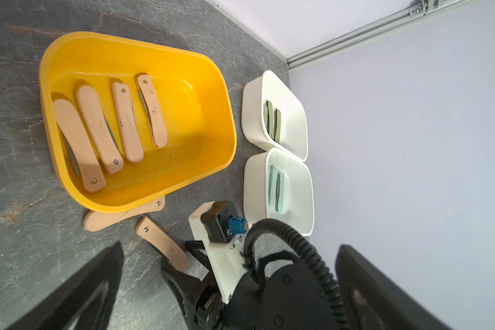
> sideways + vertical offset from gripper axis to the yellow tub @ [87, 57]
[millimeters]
left 146 millimetres, up 52 millimetres
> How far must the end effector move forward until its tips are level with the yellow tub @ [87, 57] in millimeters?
184 millimetres
